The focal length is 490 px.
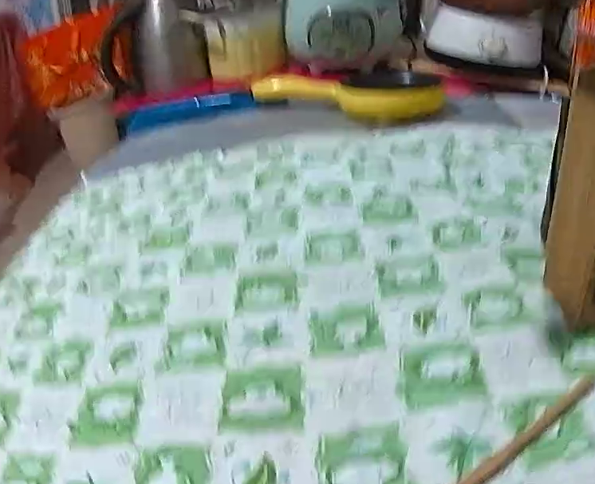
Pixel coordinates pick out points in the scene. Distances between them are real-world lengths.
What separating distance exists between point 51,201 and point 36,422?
173.1 centimetres

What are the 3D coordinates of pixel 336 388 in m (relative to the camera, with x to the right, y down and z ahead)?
(0.020, 0.075, 0.244)

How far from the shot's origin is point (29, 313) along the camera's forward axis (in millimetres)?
355

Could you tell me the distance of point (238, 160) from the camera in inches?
21.89

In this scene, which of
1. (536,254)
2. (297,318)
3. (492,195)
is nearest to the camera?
(297,318)

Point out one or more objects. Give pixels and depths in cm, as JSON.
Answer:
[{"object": "yellow pan", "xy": [386, 93], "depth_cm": 63.2}, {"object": "green-checked tablecloth", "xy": [195, 394], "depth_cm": 25.3}]

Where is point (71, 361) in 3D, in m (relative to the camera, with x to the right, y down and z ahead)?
(-0.153, 0.065, 0.294)

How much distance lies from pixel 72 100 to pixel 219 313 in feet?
6.033

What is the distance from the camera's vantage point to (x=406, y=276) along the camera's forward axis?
0.323 metres

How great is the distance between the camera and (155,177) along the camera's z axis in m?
0.558

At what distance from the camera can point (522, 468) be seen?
0.609 feet

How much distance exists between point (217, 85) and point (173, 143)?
29.7 centimetres

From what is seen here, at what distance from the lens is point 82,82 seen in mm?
1754

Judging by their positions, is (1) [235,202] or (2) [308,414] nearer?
(2) [308,414]

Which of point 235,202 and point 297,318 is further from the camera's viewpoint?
point 235,202

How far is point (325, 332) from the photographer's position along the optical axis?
283mm

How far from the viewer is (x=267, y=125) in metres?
0.677

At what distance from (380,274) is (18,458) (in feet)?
0.844
